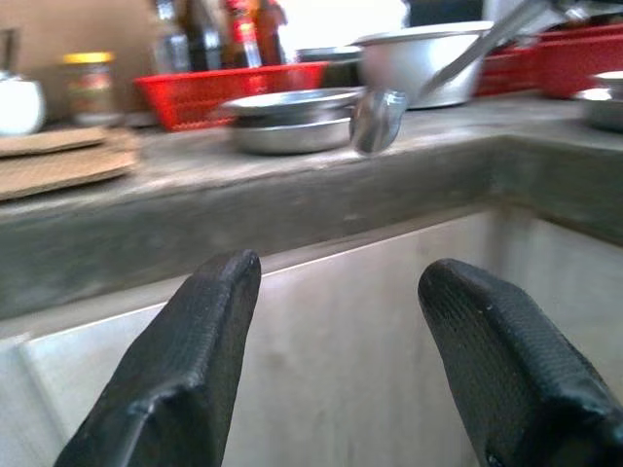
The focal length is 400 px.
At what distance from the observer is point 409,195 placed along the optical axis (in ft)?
1.321

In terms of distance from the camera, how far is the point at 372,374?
0.475 m

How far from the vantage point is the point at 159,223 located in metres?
0.309

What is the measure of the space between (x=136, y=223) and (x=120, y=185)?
0.052 meters

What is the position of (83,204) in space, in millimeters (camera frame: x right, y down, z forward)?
(-172, -21, 292)

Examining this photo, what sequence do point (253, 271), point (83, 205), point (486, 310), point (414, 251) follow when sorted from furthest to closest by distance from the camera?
point (414, 251), point (83, 205), point (253, 271), point (486, 310)

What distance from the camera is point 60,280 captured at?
0.296 m

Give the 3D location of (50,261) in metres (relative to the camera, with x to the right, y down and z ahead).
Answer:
(-0.194, 0.020, 0.288)

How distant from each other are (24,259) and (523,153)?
460 mm

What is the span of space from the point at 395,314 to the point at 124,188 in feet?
1.023

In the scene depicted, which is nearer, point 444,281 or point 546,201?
point 444,281

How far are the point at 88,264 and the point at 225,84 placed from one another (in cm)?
40.0

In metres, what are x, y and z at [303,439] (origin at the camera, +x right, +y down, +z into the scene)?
(-0.013, 0.246, 0.470)

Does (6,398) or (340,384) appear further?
(340,384)

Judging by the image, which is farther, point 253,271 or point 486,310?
point 253,271

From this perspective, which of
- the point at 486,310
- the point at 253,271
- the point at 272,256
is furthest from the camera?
the point at 272,256

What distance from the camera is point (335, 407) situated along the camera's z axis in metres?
0.470

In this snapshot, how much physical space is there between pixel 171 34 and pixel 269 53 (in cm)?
15.5

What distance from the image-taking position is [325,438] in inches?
19.17

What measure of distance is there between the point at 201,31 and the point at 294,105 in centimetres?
34.9

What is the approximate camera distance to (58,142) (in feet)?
1.687

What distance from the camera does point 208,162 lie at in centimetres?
39.0

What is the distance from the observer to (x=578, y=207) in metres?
0.377
